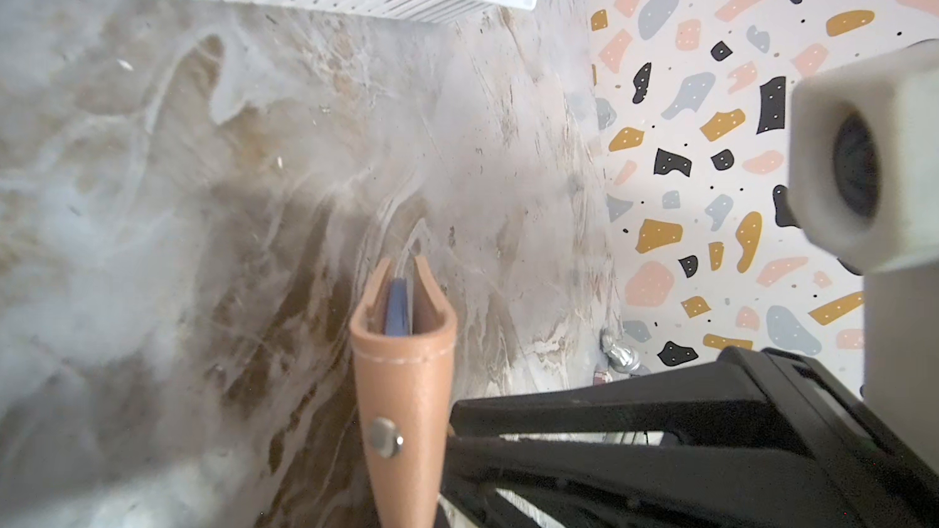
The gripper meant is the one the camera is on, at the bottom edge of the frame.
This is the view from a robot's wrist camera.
(1) Shift the hand to face the tan cover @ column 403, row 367: how much over and up or down? Give it in cm.
Solution: Left 0.1 cm; up 4.5 cm.
(2) How far from the camera would you say the tan cover is? Give it in cm.
Solution: 7.0 cm.
